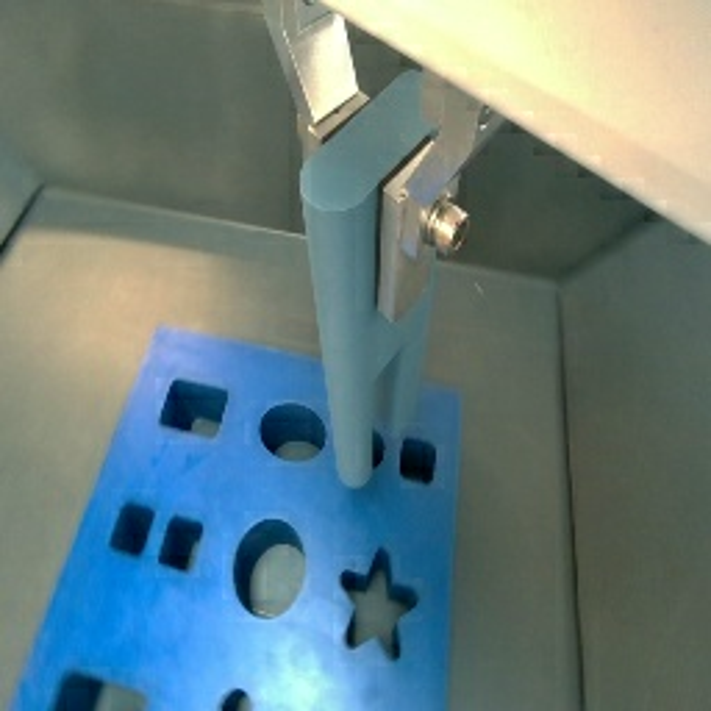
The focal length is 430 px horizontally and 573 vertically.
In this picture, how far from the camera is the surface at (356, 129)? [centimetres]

12.8 cm

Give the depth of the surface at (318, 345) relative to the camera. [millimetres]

387 mm

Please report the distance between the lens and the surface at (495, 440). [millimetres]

350 mm

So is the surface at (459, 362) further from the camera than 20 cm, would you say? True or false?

True

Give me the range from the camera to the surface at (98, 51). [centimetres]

35.6 cm

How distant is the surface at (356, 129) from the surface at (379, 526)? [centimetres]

19.7 cm

